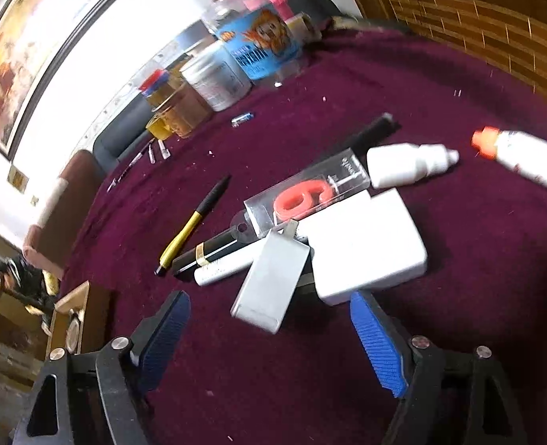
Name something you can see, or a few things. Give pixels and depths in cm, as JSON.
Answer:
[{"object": "white stick", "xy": [222, 270], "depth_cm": 17.5}, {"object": "black tube", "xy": [210, 252], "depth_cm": 18.6}, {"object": "dropper bottle", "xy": [409, 164], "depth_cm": 13.3}, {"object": "bigger white adapter", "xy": [366, 244], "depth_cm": 11.5}, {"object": "small white box", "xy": [270, 280], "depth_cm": 11.8}, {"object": "red number candle", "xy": [306, 200], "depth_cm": 16.5}]

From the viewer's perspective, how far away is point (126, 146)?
1.350 metres

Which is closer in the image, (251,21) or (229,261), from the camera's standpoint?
(229,261)

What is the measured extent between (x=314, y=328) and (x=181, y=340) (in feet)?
0.370

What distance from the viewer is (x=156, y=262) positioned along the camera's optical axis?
0.250 m

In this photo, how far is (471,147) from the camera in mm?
131

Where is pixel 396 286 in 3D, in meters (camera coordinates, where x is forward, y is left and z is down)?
(0.120, -0.068, 0.035)

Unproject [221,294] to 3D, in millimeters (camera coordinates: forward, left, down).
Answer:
(179, 40, 55)

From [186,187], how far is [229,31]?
22.8 centimetres

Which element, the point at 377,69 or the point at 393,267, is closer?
the point at 393,267

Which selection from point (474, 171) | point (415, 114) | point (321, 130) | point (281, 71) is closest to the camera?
point (474, 171)

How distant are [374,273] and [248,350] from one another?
0.094 meters

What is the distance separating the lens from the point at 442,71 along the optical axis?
0.166 meters

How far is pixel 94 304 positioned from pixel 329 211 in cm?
30.1

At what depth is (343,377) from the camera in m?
0.107

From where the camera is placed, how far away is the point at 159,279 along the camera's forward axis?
0.760ft

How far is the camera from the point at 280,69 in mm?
309

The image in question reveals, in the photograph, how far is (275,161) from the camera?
9.24 inches
